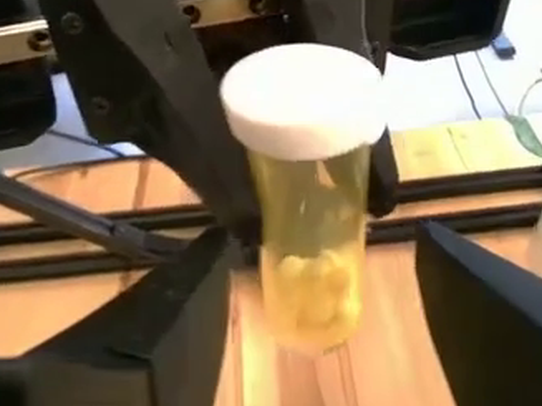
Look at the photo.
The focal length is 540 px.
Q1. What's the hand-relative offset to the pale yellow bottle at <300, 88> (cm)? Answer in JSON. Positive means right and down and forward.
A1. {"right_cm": -0.7, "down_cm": -3.5, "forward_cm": -0.9}

